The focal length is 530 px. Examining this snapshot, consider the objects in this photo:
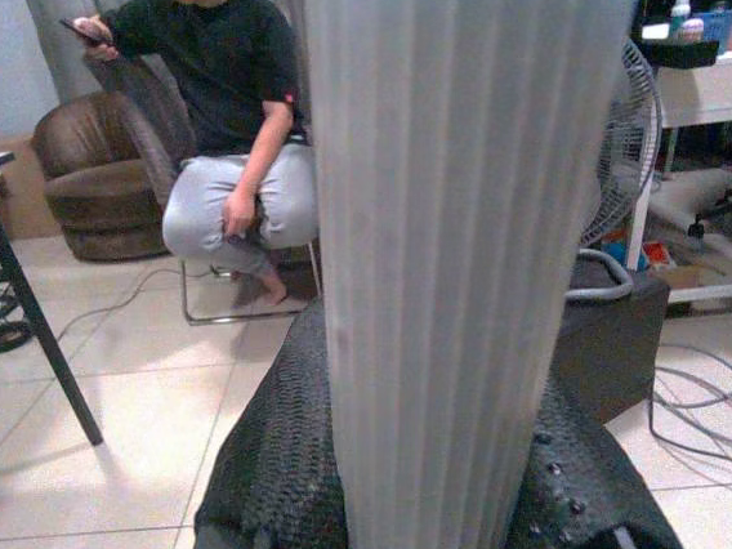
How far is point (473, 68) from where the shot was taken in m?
0.048

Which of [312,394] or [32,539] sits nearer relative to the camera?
[312,394]

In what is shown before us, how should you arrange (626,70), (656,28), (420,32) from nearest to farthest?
(420,32)
(626,70)
(656,28)

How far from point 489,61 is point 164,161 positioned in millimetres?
1522

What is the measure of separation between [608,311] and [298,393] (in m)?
1.003

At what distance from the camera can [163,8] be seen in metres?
1.345

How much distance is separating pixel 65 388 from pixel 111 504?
263 mm

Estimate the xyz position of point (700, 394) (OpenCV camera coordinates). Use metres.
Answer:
(0.726, 0.262, 1.125)

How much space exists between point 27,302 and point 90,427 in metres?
0.326

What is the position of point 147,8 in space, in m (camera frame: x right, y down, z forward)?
(-0.576, -0.702, 1.359)

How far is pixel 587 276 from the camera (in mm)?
1032

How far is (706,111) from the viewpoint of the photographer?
113.0 centimetres

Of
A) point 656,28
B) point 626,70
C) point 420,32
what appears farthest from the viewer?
point 656,28

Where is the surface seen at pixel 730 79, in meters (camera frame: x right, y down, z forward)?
(0.769, -0.413, 1.108)

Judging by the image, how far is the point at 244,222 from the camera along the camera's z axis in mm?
1370

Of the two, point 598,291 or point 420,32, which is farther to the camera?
point 598,291

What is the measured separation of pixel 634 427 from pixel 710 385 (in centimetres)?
23.4

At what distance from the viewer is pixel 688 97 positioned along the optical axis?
3.667 feet

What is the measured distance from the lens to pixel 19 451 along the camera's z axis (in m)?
1.163

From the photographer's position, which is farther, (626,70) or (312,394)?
(626,70)

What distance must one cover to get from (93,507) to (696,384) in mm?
1307

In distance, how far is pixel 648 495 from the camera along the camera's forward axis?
0.069 metres

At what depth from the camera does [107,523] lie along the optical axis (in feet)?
3.196
